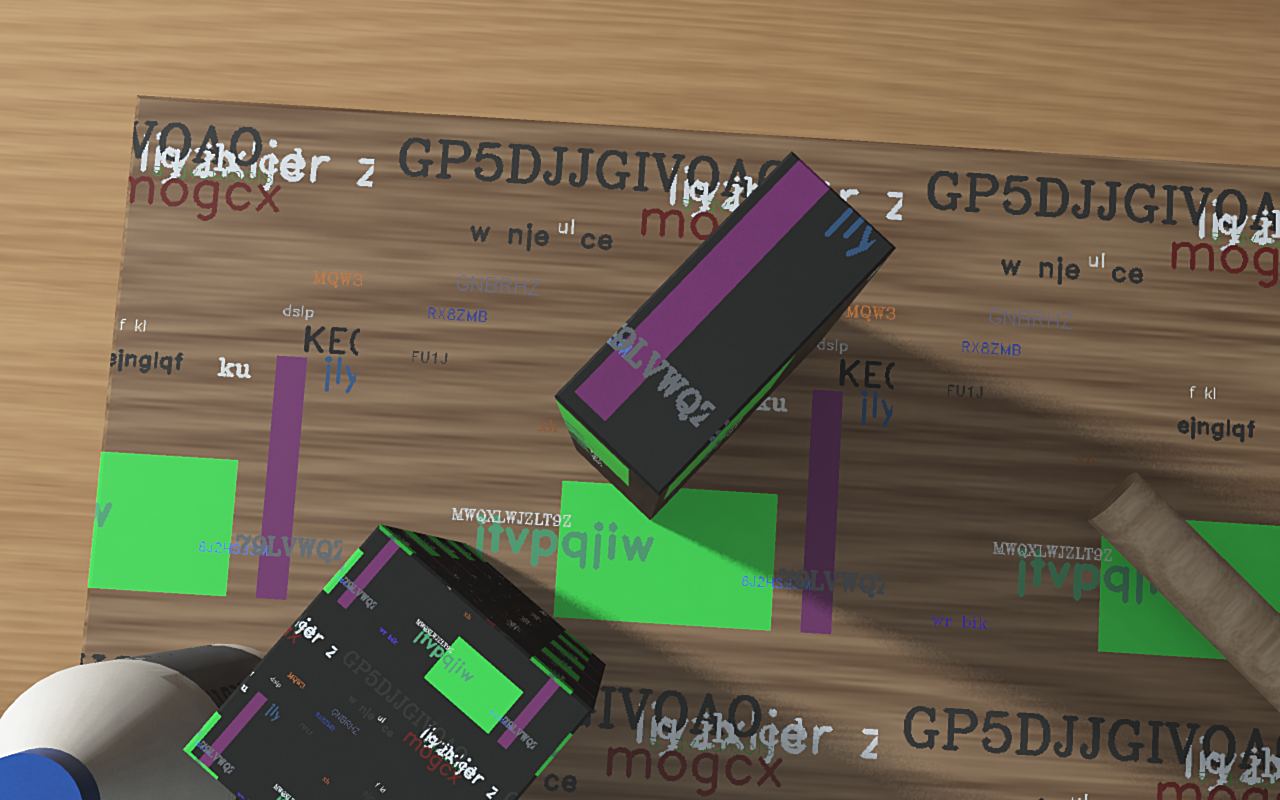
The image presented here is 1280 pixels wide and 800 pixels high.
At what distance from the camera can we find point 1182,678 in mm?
586

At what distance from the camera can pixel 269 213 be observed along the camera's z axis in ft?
1.978

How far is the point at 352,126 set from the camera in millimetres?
607

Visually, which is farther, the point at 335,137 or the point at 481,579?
the point at 335,137

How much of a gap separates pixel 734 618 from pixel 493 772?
22.1cm

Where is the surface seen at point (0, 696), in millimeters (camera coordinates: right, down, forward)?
(-491, 227, 1241)

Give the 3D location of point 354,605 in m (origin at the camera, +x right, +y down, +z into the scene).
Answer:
(-0.067, 0.049, 0.382)

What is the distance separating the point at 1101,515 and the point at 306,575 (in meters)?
0.286

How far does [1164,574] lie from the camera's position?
569 mm

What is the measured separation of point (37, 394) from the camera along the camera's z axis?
1267mm

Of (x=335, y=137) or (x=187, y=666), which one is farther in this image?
(x=335, y=137)

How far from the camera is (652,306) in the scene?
42.0cm

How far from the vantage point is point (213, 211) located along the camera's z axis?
23.73 inches

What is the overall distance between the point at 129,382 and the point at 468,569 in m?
0.189

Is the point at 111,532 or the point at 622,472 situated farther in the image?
the point at 111,532

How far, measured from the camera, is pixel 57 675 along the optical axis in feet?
1.475

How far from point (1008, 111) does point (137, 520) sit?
89.7cm
